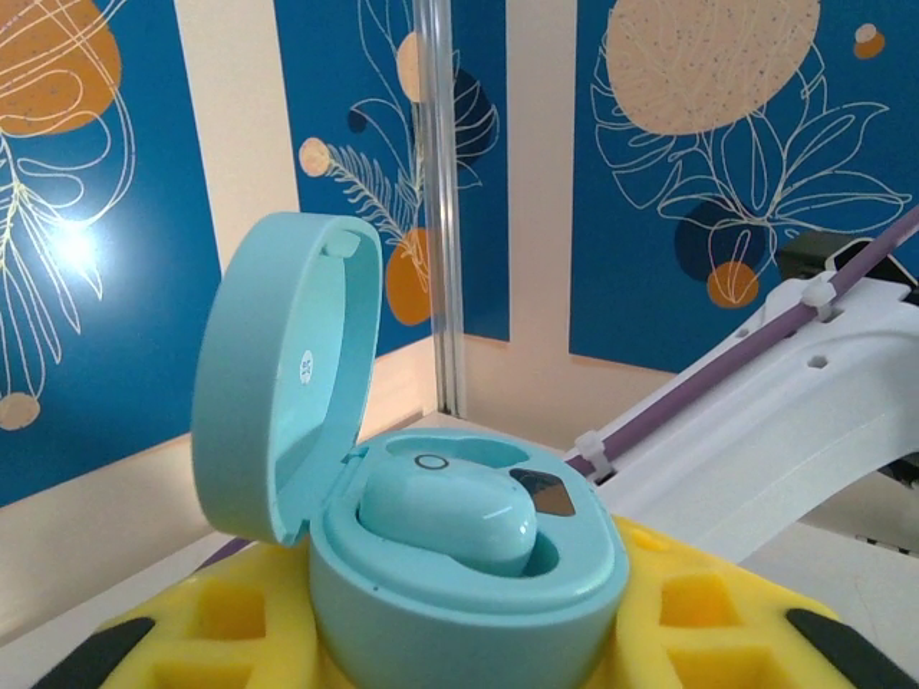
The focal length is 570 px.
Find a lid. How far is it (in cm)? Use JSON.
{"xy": [253, 427], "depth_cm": 5.7}
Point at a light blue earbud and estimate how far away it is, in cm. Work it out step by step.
Location: (464, 510)
Opposite edges: (367, 479), (534, 536)
Size in the image = sqrt((534 - 367)^2 + (536 - 479)^2) = 176 px
Physical size: about 2.1 cm
Depth = focal length * physical size / size in the image = 570 * 2.1 / 176 = 6.8 cm
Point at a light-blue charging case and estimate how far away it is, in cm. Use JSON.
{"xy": [409, 617], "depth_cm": 5.6}
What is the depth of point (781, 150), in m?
0.645
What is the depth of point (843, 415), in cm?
17.7
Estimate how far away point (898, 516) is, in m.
0.667
